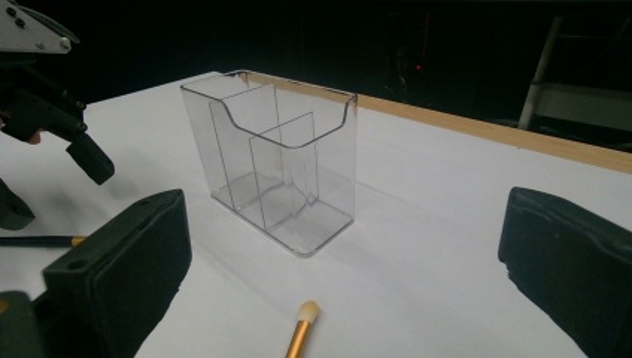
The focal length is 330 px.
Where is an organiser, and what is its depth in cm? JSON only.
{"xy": [272, 160], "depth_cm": 19.6}
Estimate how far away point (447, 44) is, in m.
1.713
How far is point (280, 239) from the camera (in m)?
0.235
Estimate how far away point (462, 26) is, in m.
1.592
